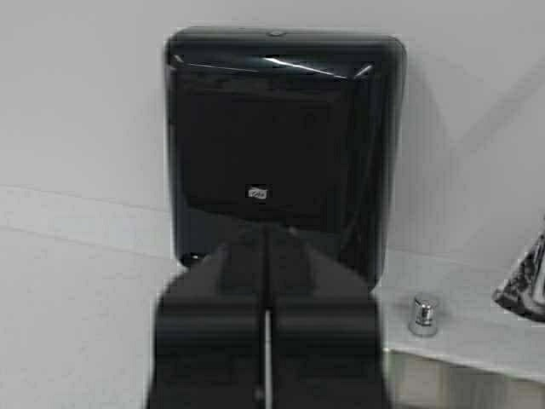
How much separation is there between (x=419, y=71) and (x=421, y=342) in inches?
14.94

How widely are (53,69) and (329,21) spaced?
0.476m

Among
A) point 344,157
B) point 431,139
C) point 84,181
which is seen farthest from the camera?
point 84,181

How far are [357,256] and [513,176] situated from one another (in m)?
0.247

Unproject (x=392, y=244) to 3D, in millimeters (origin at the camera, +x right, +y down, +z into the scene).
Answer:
(178, 36, 856)

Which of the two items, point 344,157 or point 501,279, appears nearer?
point 344,157

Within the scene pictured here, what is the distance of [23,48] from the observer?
946mm

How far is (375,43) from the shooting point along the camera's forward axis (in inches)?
25.55

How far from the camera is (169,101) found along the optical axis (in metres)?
0.709

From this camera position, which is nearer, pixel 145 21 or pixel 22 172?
pixel 145 21

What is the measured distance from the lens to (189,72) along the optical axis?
68.4 cm

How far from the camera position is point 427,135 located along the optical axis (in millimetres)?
781

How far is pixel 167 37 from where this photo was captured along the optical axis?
2.783ft

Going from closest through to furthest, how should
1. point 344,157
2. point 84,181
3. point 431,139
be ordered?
point 344,157
point 431,139
point 84,181

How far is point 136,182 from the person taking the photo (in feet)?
3.189

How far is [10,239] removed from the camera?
3.526 ft

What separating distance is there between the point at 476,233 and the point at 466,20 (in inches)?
11.53

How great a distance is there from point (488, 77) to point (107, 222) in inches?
26.70

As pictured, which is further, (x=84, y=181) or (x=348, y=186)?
(x=84, y=181)

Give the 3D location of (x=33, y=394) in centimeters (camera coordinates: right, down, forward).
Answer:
(-30.2, 21.8, 70.6)

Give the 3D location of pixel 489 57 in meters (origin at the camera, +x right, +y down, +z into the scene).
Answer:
(0.273, -0.208, 0.722)

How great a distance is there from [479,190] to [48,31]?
715 mm

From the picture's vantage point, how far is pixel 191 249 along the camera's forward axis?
778 mm
